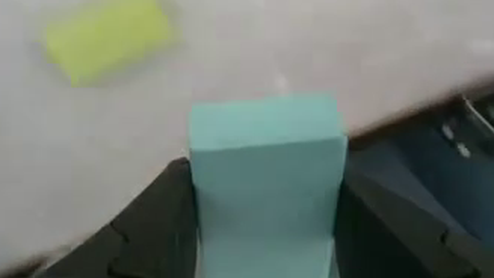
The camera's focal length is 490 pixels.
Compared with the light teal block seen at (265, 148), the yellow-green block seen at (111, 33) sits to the left in the photo.
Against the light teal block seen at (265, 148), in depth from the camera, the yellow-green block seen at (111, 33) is farther.
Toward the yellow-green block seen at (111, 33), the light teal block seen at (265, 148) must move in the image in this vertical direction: up.
